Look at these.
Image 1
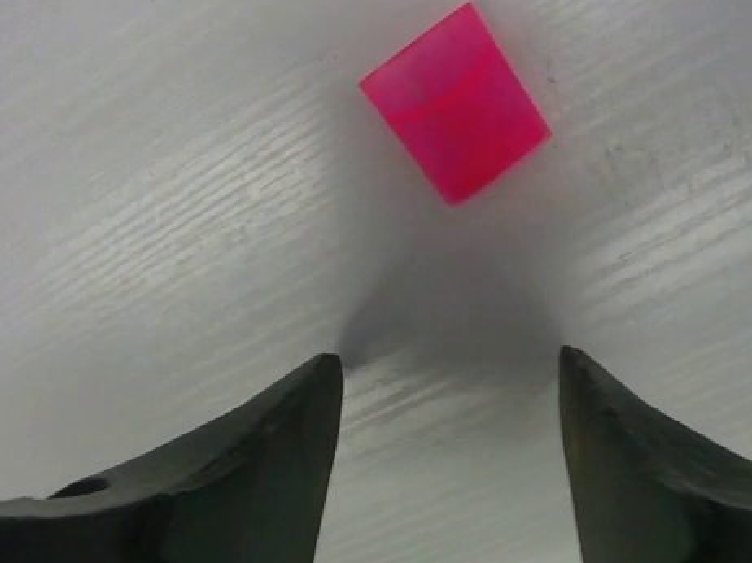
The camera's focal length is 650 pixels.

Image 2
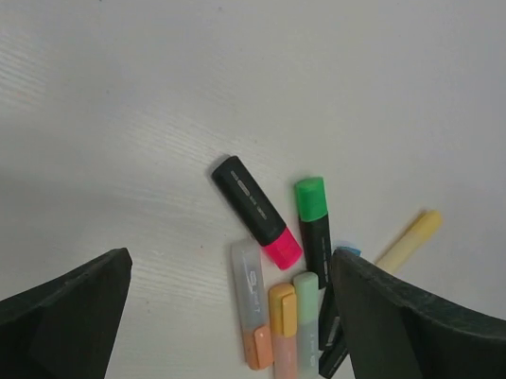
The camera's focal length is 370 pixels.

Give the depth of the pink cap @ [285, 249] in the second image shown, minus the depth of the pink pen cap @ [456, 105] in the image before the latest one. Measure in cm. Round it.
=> 17
